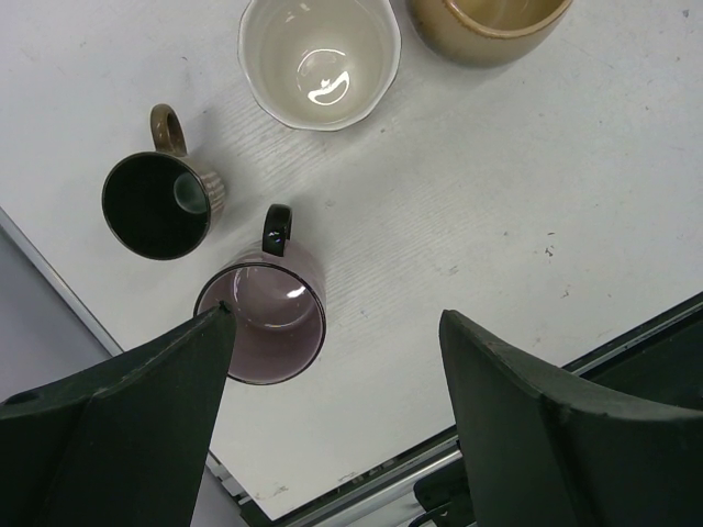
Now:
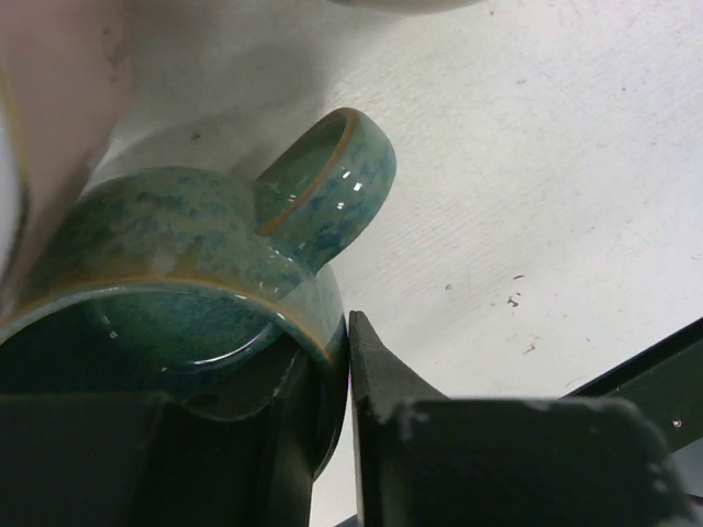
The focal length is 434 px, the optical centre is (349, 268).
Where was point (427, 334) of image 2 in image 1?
[493, 267]
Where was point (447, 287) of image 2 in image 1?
[505, 233]
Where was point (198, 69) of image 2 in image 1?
[390, 101]
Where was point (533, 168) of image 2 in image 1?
[553, 162]
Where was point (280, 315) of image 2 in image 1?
moved
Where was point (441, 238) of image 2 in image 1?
[500, 199]
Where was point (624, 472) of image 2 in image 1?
on the gripper
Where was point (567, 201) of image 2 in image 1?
[577, 184]
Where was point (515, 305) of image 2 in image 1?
[551, 255]
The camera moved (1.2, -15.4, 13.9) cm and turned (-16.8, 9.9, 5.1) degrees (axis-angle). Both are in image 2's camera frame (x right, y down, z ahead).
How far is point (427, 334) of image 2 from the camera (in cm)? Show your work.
In image 1: (493, 267)
Lens distortion: small
With the camera's turn undone = (493, 267) rotated by (16.8, -9.9, -5.1) degrees = (412, 129)
Parallax in y = 129 - 334 = -205 px
Pixels from centre = 129 - 268 = -139 px
Depth = (focal length * move down - pixels from centre * move ahead) / parallax = (434 * (-15.4) - (-139) * 13.9) / (-205) = (-6683.6 - (-1932.1)) / (-205) = -4751.5 / (-205) = 23.2 cm
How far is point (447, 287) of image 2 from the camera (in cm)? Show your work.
In image 1: (505, 233)
Lens distortion: small
With the camera's turn undone = (505, 233) rotated by (16.8, -9.9, -5.1) degrees = (423, 91)
Parallax in y = 91 - 287 = -196 px
Pixels from centre = 91 - 268 = -177 px
Depth = (focal length * move down - pixels from centre * move ahead) / parallax = (434 * (-15.4) - (-177) * 13.9) / (-196) = (-6683.6 - (-2460.3)) / (-196) = -4223.3 / (-196) = 21.5 cm
